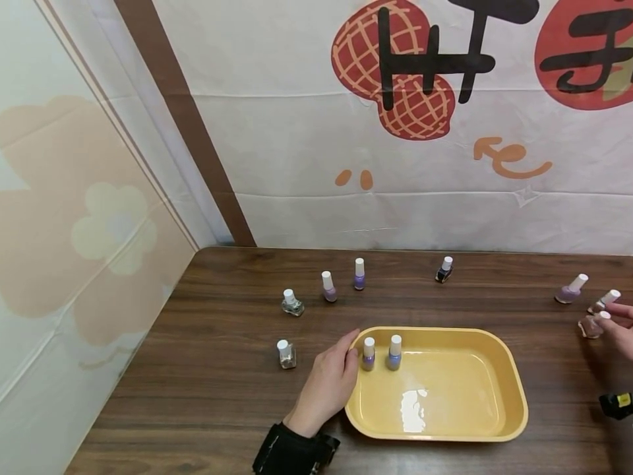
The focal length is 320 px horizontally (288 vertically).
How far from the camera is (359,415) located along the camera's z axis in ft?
1.490

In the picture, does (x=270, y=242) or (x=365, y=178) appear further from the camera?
(x=270, y=242)

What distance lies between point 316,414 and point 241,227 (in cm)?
45.0

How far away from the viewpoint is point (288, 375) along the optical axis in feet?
1.736

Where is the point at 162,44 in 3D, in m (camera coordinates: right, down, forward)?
(-0.193, -0.274, 0.446)

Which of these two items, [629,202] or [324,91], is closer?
[324,91]

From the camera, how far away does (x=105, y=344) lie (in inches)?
21.53

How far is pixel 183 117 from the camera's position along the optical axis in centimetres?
52.7

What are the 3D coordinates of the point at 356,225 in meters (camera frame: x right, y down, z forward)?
(0.085, -0.028, 0.660)

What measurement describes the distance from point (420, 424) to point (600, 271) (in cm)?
53.0

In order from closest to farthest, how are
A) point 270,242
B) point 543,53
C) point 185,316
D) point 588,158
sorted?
point 543,53, point 588,158, point 185,316, point 270,242

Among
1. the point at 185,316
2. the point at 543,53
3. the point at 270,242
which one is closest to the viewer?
the point at 543,53

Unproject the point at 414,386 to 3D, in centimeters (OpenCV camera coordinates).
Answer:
(15.2, 26.1, 47.9)

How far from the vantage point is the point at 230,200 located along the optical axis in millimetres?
654

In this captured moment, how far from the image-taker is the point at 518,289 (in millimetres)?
581

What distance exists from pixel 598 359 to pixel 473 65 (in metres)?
0.559

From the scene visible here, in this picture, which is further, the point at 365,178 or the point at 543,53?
the point at 365,178

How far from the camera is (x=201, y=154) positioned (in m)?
0.575

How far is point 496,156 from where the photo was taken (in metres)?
0.499

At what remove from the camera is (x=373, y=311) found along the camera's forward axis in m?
0.591

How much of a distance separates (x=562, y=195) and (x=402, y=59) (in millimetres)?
417

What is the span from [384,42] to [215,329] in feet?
1.889

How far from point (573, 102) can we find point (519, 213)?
0.242 metres
